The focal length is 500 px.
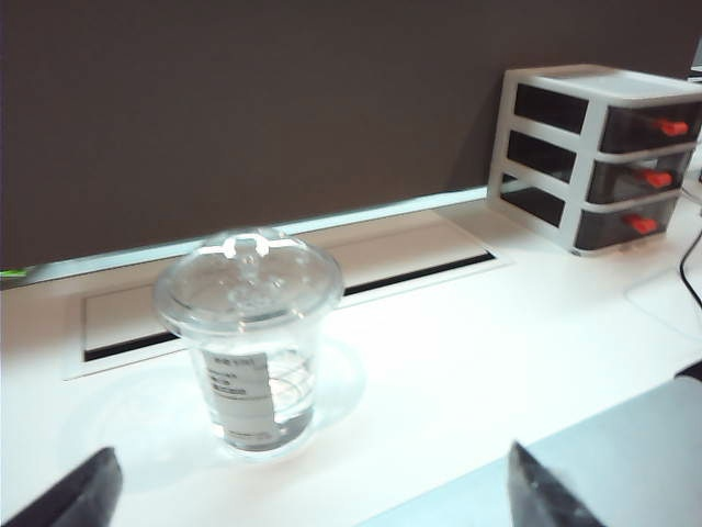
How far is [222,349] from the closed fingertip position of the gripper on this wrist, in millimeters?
152

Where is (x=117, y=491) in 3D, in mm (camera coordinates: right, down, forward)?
(-47, 44, 97)

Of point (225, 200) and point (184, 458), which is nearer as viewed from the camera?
point (184, 458)

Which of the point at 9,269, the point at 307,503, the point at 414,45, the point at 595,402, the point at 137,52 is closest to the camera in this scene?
the point at 307,503

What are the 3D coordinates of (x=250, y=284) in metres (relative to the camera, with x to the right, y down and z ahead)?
(-0.055, 0.010, 0.252)

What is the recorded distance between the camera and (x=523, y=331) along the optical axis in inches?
15.54

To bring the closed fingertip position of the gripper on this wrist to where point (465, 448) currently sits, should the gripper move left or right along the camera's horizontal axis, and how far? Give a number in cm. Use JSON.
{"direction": "right", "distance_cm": 7.1}

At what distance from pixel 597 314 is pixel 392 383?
0.19 metres

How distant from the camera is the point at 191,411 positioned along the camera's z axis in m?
0.32

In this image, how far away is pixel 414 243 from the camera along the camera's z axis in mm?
527

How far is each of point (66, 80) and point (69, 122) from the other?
0.03m

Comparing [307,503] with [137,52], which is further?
[137,52]

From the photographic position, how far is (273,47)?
436 mm

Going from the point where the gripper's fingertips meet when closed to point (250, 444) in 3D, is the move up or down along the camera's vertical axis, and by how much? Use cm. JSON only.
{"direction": "down", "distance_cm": 6.3}

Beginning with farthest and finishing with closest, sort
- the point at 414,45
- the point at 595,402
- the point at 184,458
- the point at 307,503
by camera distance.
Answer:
the point at 414,45
the point at 595,402
the point at 184,458
the point at 307,503

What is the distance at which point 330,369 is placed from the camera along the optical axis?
35.4 centimetres

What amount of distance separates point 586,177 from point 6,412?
49.7cm

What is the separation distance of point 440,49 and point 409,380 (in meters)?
0.34

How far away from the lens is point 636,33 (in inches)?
23.69

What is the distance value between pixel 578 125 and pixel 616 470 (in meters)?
0.33

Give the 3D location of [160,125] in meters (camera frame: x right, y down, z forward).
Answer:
(-0.171, -0.119, 0.428)

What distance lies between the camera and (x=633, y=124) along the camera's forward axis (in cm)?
44.6

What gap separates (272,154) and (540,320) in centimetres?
28.8

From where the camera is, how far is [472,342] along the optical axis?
38.2cm

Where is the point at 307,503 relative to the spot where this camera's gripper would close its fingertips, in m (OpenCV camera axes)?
(-0.018, 0.086, 0.166)

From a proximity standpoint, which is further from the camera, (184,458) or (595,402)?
(595,402)

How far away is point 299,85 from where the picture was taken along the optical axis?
0.46m
